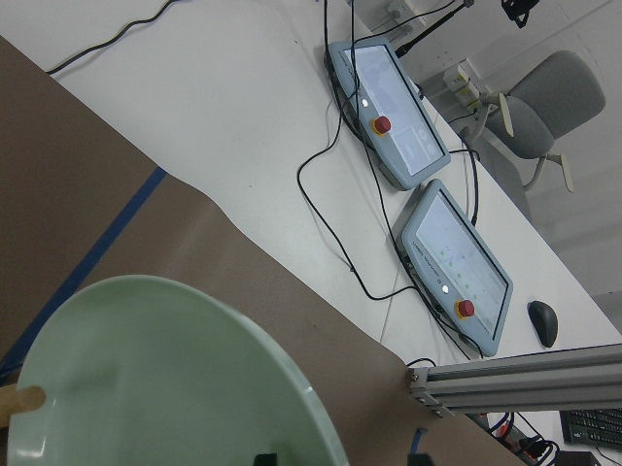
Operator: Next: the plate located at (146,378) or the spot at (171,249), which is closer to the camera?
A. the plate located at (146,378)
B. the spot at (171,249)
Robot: A
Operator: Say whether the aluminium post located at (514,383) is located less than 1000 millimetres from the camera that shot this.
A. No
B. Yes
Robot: B
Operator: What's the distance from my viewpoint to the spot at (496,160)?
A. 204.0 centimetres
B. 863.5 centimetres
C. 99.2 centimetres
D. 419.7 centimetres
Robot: A
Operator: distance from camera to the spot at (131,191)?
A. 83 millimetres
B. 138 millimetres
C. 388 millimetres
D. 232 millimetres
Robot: C
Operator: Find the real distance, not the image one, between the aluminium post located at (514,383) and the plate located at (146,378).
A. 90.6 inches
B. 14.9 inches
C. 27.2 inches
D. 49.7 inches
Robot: B
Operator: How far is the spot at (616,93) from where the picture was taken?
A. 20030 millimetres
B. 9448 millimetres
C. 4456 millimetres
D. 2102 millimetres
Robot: D
